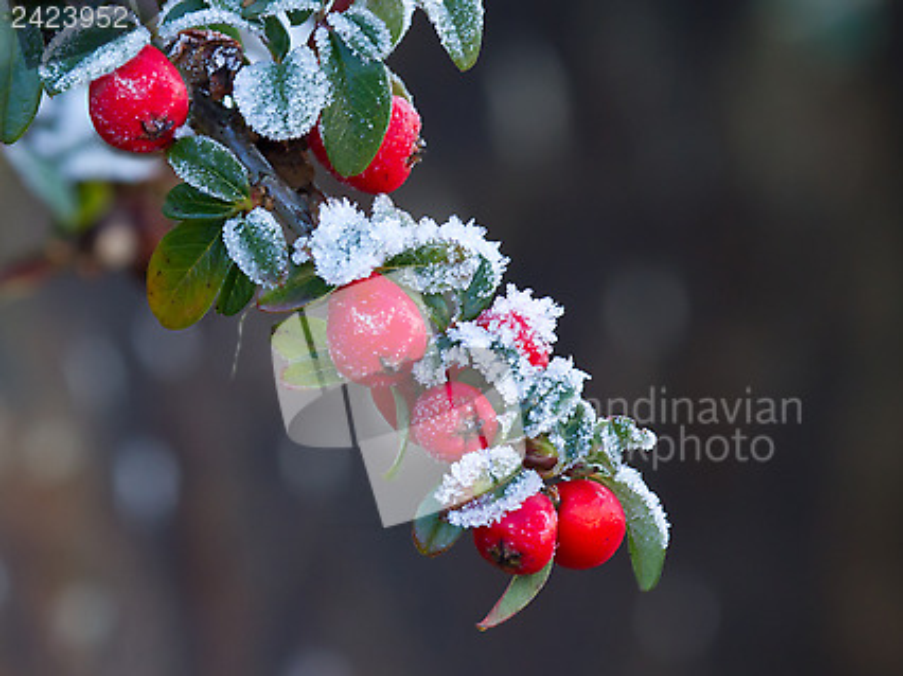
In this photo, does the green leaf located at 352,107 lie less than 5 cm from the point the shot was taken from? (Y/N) N
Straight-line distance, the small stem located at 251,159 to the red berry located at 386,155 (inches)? 0.5 in
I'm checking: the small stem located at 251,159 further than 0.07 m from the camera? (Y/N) Y
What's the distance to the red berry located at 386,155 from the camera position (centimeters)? 12.2 cm
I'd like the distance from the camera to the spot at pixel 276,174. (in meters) 0.117 m
